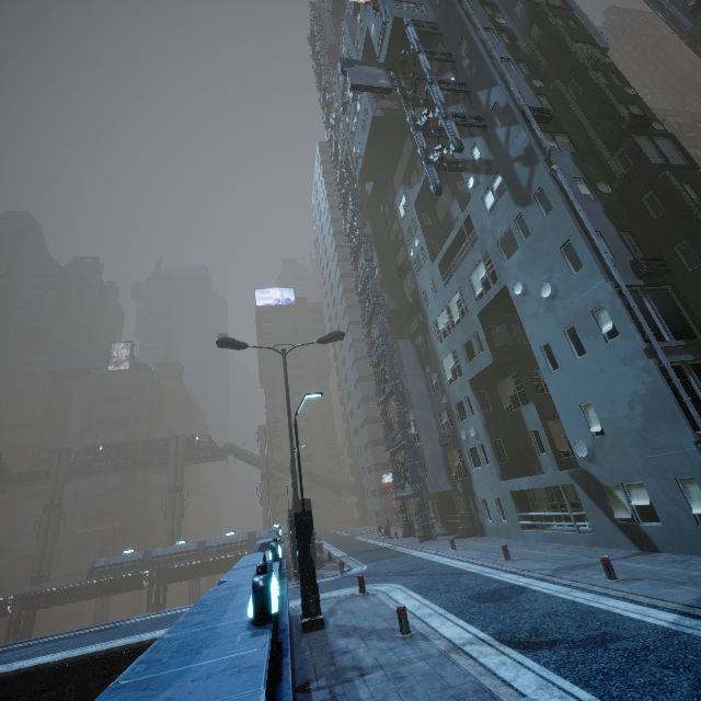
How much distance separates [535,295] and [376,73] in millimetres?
18576

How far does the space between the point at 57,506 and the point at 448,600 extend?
62724mm

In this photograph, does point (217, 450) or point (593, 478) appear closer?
point (593, 478)

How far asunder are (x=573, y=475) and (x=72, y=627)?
97.1 m

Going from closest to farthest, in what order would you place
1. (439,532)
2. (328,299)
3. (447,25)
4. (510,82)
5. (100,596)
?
(510,82)
(447,25)
(439,532)
(100,596)
(328,299)

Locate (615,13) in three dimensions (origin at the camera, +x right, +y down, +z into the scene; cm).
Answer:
(5910, -7525, 7831)

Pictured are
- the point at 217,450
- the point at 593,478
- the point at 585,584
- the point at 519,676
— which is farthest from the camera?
the point at 217,450

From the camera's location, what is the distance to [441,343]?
25.0 m

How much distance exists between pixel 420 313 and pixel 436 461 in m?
12.3

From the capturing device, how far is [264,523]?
54.4 meters

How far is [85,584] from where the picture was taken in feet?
129

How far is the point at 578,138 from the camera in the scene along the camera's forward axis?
53.9ft

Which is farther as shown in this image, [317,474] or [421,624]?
[317,474]

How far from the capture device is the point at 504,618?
8.30m

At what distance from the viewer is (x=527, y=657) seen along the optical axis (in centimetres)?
632

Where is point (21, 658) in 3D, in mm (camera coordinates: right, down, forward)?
(-11239, 10529, 11969)

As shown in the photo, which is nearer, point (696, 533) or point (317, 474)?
point (696, 533)

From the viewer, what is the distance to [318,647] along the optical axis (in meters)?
8.45

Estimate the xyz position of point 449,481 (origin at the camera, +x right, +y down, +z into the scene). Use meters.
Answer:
(7.09, 9.37, 25.08)

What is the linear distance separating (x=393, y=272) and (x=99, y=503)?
2684 inches

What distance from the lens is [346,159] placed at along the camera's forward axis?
1451 inches

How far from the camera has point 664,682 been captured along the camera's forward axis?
4.98m

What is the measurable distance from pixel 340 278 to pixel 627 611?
54469mm
